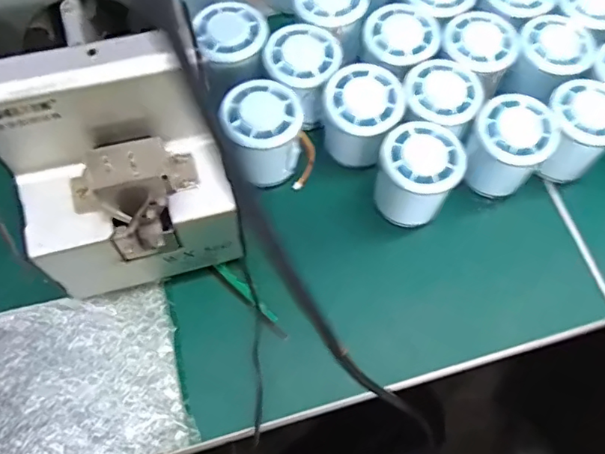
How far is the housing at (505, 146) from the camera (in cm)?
40.5
